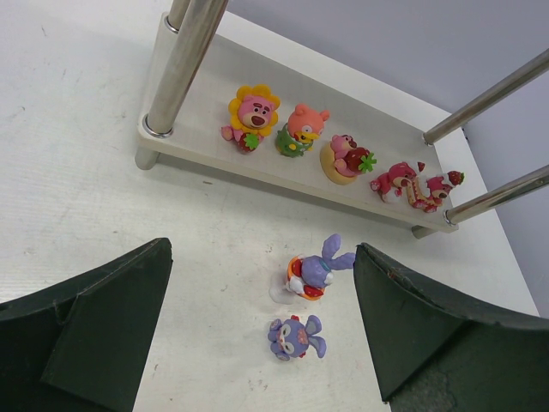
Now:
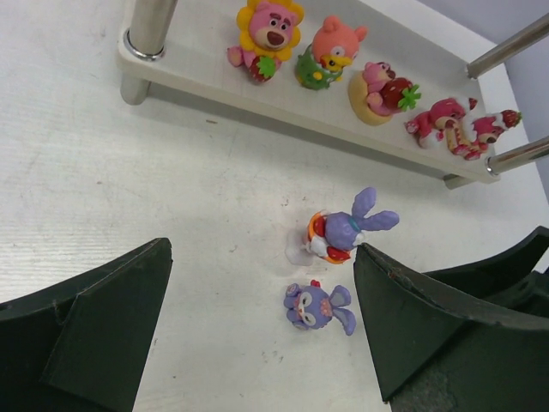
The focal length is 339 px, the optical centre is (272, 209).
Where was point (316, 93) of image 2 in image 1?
[292, 160]
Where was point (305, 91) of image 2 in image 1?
[284, 158]
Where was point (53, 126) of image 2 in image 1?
[81, 187]
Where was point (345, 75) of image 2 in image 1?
[316, 145]
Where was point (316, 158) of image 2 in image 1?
[295, 212]
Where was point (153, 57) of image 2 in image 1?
[164, 135]
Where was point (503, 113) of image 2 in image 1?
[449, 174]
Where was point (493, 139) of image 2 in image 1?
[444, 195]
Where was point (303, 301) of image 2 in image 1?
[283, 332]
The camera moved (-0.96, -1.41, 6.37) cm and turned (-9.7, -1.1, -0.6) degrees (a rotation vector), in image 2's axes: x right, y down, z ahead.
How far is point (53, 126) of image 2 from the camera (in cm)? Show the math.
In image 1: (81, 187)
Lens distortion: small
Without the rotation = (81, 187) rotated by (9.7, 1.1, 0.6) degrees = (85, 127)
Parallax in x = 85 − 53 = 32 px
Pixels from centre = 85 − 272 = -187 px
Depth = (focal length × move right − pixels from centre × move ahead) ÷ parallax = (339 × (-0.96) − (-187) × 6.37) ÷ 32 = (-325.44 − (-1191.19)) ÷ 32 = 865.75 ÷ 32 = 27.1 cm
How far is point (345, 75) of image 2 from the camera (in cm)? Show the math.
In image 1: (316, 145)
Lens distortion: small
Without the rotation = (316, 145) rotated by (9.7, 1.1, 0.6) degrees = (326, 83)
Parallax in x = 326 − 345 = -19 px
Pixels from centre = 326 − 272 = 54 px
Depth = (focal length × move right − pixels from centre × move ahead) ÷ parallax = (339 × (-0.96) − 54 × 6.37) ÷ (-19) = (-325.44 − 343.98) ÷ (-19) = -669.42 ÷ (-19) = 35.2 cm
